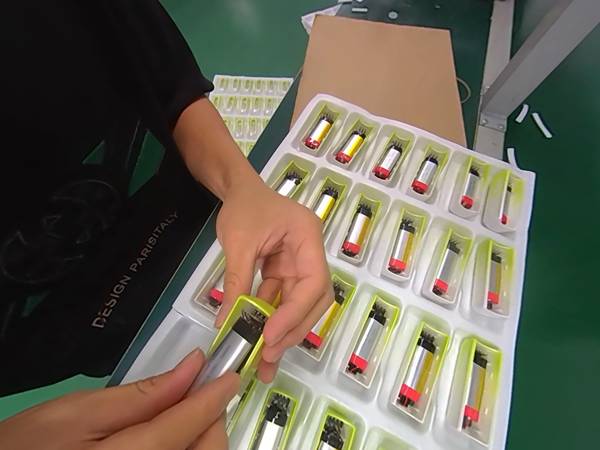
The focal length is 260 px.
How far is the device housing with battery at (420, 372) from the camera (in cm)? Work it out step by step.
Endpoints: (434, 328), (406, 413)
True size ≈ 8.5 cm
Size in the image = sqrt((434 - 406)^2 + (413 - 328)^2) = 89 px
Depth = focal length * true size / size in the image = 260 * 8.5 / 89 = 24.8 cm
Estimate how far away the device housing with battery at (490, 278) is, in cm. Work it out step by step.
Endpoints: (495, 241), (488, 315)
True size ≈ 8.2 cm
Size in the image = sqrt((495 - 488)^2 + (315 - 241)^2) = 74 px
Depth = focal length * true size / size in the image = 260 * 8.2 / 74 = 28.8 cm
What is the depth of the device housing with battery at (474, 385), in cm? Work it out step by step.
Endpoints: (480, 339), (466, 435)
True size ≈ 8.9 cm
Size in the image = sqrt((480 - 466)^2 + (435 - 339)^2) = 97 px
Depth = focal length * true size / size in the image = 260 * 8.9 / 97 = 23.9 cm
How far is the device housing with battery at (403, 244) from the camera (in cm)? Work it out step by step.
Endpoints: (413, 213), (393, 279)
True size ≈ 7.9 cm
Size in the image = sqrt((413 - 393)^2 + (279 - 213)^2) = 69 px
Depth = focal length * true size / size in the image = 260 * 7.9 / 69 = 29.8 cm
